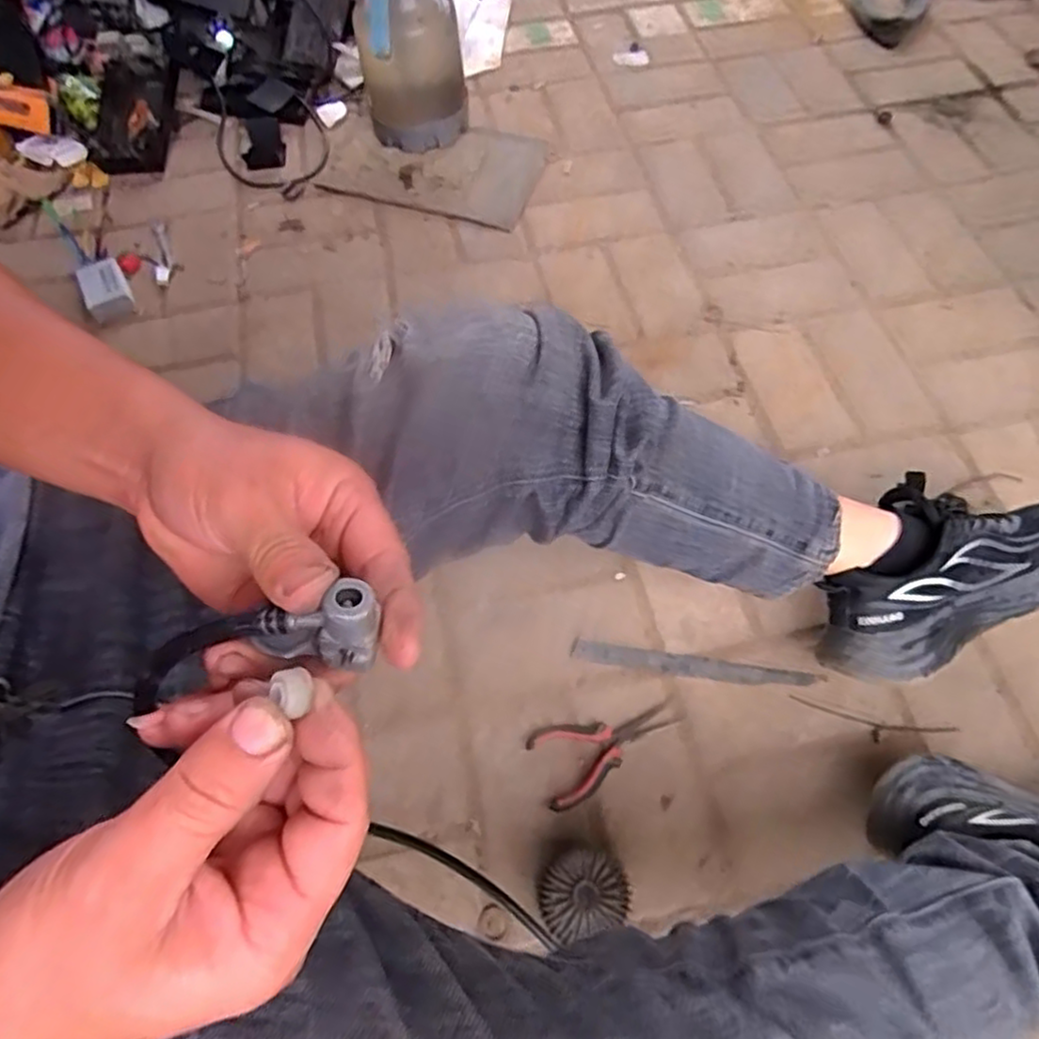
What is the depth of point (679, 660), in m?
0.66
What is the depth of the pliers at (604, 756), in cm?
61.2
